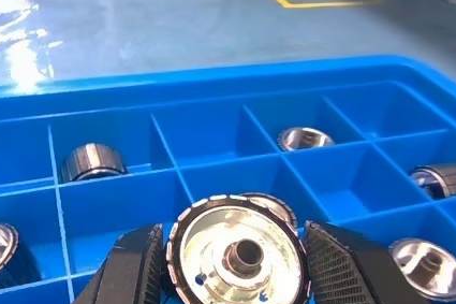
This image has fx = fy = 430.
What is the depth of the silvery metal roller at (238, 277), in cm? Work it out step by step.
Actual span ≈ 3.2 cm
Edge pixels: (168, 273), (309, 282)
Apparent span = √((309 − 168)² + (282 − 273)²) = 141 px
Depth = focal length × actual span / apparent span = 430 × 3.2 / 141 = 9.8 cm
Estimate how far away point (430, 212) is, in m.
0.190
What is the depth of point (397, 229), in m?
0.192
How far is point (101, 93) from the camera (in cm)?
20.7
